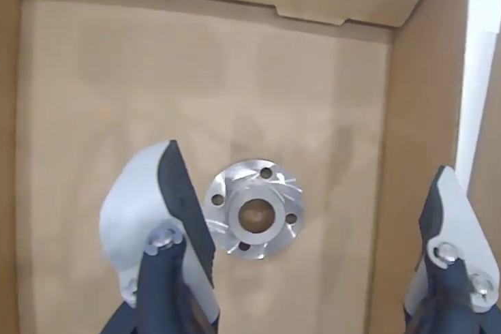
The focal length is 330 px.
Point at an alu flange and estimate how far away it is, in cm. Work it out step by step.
Position in the image: (256, 215)
Edge pixels: (232, 164), (276, 252)
Apparent span = √((276 − 232)² + (252 − 164)²) = 98 px
Real span ≈ 5.7 cm
Depth = focal length × real span ÷ apparent span = 330 × 5.7 ÷ 98 = 19.2 cm
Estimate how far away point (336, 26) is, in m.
0.20
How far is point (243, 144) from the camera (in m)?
0.19
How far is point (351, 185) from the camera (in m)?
0.20
